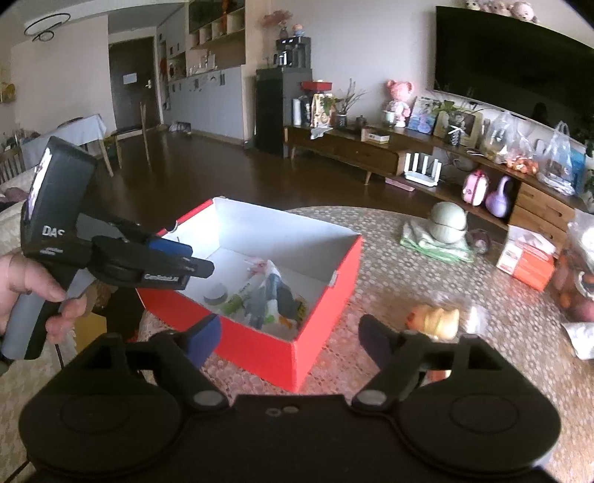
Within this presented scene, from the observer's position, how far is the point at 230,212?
0.49 meters

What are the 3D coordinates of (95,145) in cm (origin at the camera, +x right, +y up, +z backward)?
(-293.8, 162.0, -314.7)

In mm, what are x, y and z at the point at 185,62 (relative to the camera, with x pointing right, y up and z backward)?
(-1756, 3139, -3511)

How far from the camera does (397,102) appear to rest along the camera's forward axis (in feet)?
5.75

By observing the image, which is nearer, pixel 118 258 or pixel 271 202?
pixel 118 258

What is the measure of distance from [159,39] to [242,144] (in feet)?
11.44

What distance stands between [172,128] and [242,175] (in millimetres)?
2964

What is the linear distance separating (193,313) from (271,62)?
3.03m

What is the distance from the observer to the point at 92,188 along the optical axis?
2421 millimetres

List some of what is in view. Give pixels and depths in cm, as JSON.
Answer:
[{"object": "grey disc", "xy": [215, 293], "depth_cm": 42.6}, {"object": "cloth", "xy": [423, 242], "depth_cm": 54.2}, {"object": "patterned table", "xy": [426, 282], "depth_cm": 46.3}]

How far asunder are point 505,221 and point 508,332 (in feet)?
4.55

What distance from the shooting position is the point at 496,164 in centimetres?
123.5

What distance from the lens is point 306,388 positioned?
309 millimetres

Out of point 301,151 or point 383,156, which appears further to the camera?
point 301,151

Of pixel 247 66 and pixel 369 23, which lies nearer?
pixel 369 23

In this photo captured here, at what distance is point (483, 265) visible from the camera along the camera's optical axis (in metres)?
0.50

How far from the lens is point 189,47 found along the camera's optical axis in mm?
3168

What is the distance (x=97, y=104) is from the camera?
2964 millimetres
